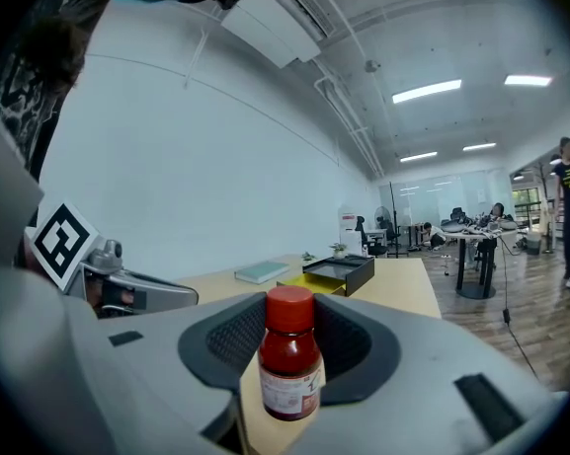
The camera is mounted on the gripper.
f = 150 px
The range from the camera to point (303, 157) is 1.79m.
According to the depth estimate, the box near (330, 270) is 0.56m from the camera.
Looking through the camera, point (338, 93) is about 1.57m away.
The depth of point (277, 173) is 1.40m.
